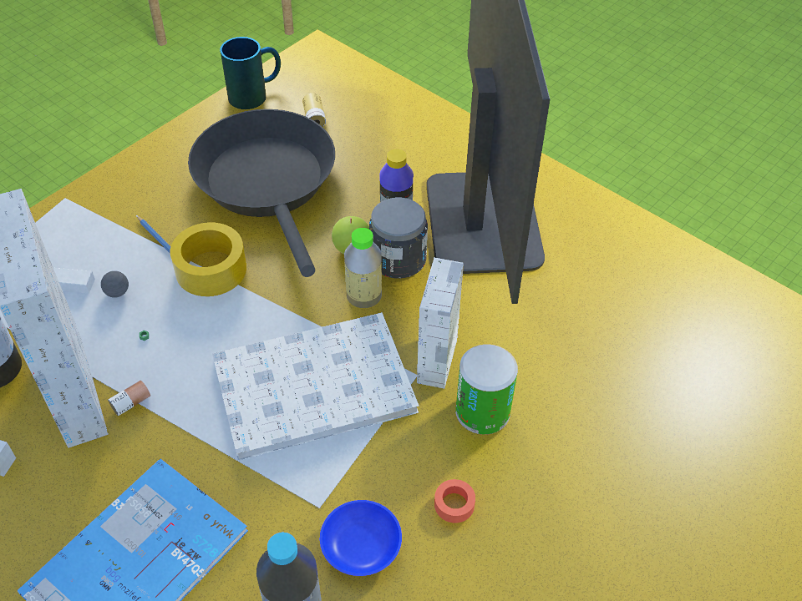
Which sits further from the lens, the battery near x=314, y=108 or the spot at pixel x=452, y=36?
Answer: spot at pixel x=452, y=36
How much distance separates the camera from the jar near x=400, y=236 in meters? Number only.
Answer: 1.39
Depth estimate for the spot at pixel x=334, y=148, please. Answer in meters. Number only.
Answer: 1.59
Need the camera-distance difference: the spot at pixel x=262, y=118 minus the spot at pixel x=361, y=382. Answer in meters. Number only.
Answer: 0.34
Depth of the pan near x=264, y=167 from the viewer in meters? Number only.
Answer: 1.62
